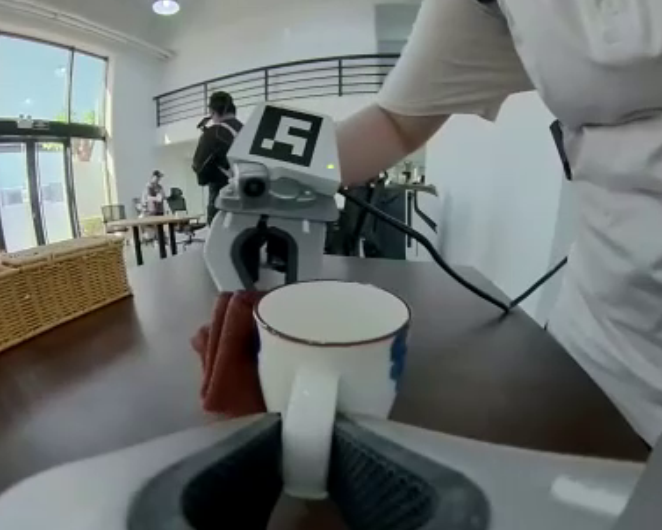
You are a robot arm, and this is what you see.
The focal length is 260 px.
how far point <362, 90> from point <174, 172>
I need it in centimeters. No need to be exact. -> about 418 cm
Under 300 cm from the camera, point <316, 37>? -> no
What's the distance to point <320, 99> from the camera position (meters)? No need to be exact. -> about 4.23 m
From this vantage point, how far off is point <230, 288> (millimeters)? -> about 168 mm
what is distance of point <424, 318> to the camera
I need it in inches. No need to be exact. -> about 14 in
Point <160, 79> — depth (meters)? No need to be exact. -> about 4.52 m
